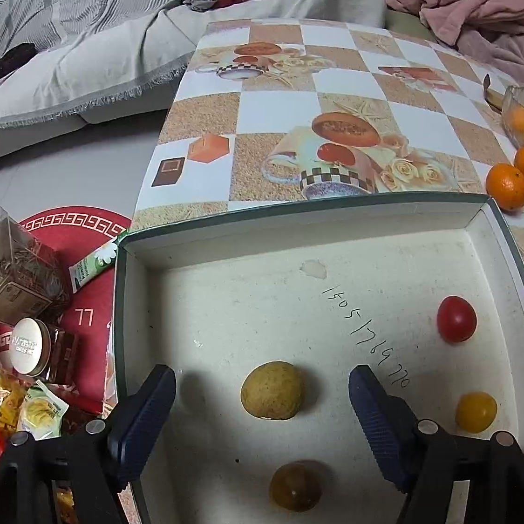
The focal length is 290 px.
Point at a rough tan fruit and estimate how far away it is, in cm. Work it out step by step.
Position in the image: (272, 390)
Opposite edges: (240, 390), (304, 390)
Span in the image = 304 - 240 = 64 px
Actual span ≈ 2.5 cm
Distance from the camera = focal length × actual span / span in the image = 290 × 2.5 / 64 = 11.3 cm
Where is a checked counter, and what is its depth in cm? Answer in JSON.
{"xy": [357, 86], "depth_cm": 21.0}
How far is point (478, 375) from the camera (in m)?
0.123
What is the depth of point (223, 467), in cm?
11.5
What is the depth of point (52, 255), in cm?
36.1
